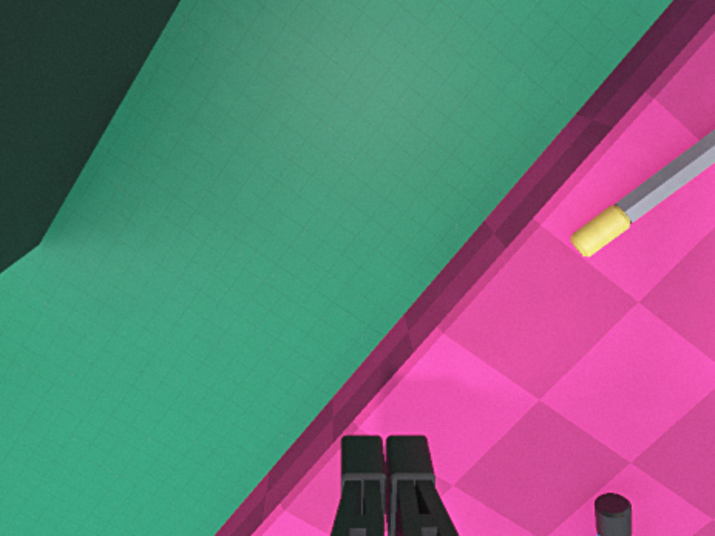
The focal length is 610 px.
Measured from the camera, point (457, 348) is 17.3 cm away.
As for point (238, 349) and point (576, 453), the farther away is point (238, 349).
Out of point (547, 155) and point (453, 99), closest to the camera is point (547, 155).
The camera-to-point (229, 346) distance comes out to 110.6 cm.
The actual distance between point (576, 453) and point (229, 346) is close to 97.0 cm.
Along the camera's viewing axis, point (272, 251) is 104.3 cm out.
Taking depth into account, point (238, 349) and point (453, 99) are 56.7 cm apart.
